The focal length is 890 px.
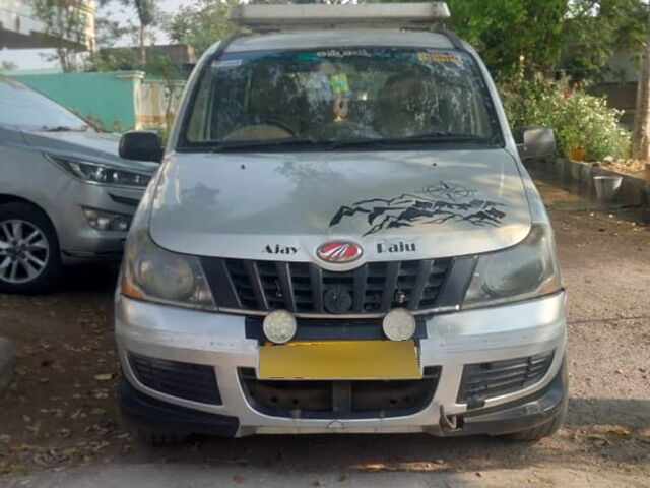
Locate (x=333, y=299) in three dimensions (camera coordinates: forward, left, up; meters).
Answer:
(3.53, -0.03, -0.22)

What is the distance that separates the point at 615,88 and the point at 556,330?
24026mm

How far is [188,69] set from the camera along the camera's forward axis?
8.36m

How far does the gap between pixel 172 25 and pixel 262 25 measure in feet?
117

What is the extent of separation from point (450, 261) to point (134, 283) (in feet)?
4.35

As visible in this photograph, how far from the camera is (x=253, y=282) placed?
3.55 m

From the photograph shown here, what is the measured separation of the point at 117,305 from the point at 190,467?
785 millimetres

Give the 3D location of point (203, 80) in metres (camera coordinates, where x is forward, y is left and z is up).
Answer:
(5.14, 0.70, 0.94)

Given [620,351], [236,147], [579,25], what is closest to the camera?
[236,147]

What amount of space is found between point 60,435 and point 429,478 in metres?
1.84

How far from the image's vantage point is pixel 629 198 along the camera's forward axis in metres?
11.6

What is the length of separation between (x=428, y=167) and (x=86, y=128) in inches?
163

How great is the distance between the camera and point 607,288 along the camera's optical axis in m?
7.30

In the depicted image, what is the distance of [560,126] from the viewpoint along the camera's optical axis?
615 inches

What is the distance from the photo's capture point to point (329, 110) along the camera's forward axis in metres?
5.00

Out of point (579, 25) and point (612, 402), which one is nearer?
point (612, 402)

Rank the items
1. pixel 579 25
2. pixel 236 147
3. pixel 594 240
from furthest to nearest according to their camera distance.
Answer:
pixel 579 25 > pixel 594 240 > pixel 236 147

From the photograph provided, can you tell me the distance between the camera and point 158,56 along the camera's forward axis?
3062 centimetres

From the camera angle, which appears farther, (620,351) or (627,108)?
(627,108)

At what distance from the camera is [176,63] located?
27.3 meters

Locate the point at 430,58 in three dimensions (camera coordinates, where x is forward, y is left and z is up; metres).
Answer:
(5.19, -0.61, 1.08)

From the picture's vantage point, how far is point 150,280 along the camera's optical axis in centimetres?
372

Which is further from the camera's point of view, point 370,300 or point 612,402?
point 612,402
